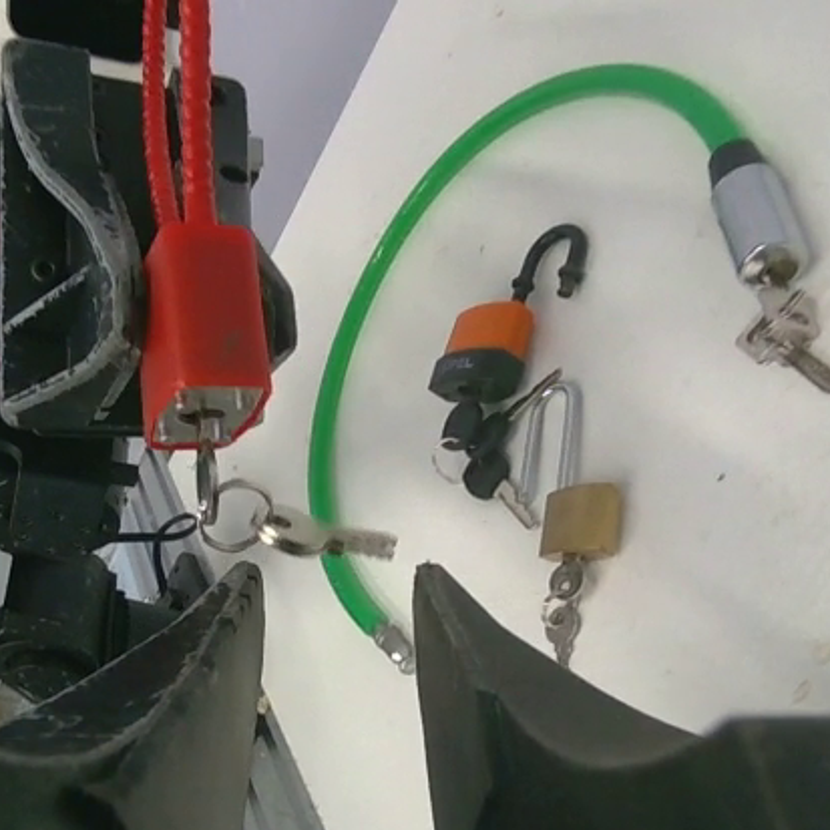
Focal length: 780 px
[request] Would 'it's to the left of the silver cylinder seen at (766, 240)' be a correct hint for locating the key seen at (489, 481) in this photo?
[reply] Yes
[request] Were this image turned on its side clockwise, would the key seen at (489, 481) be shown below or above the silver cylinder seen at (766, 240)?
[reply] Above
